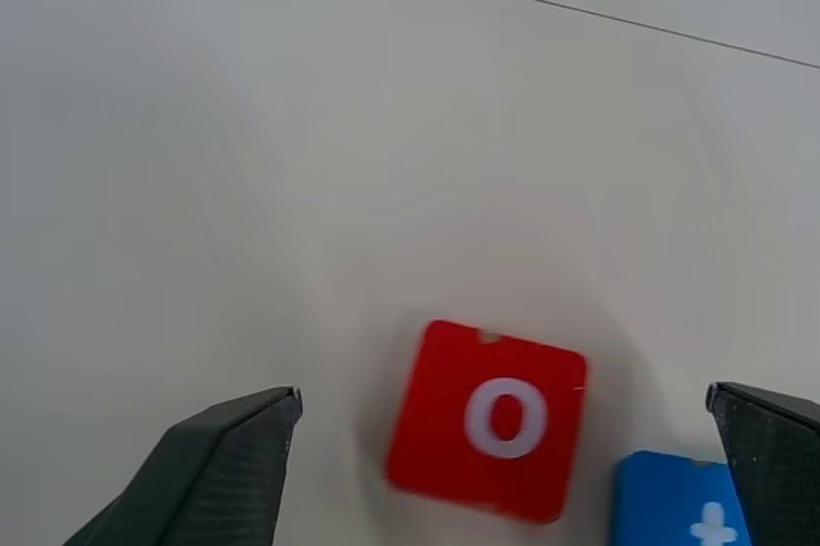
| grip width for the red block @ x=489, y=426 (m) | 0.033 |
